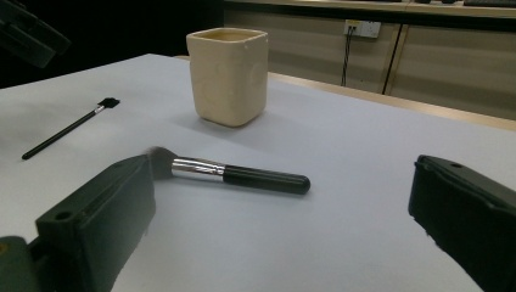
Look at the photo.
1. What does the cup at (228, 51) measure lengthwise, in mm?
136 millimeters or so.
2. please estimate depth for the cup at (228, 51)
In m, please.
That's 0.291 meters.
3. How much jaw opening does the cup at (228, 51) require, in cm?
It's about 9.7 centimeters across.
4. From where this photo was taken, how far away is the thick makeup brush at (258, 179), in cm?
The camera is 24.5 centimeters from the thick makeup brush at (258, 179).
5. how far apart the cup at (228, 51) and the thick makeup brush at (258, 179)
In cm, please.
I get 14.6 centimeters.
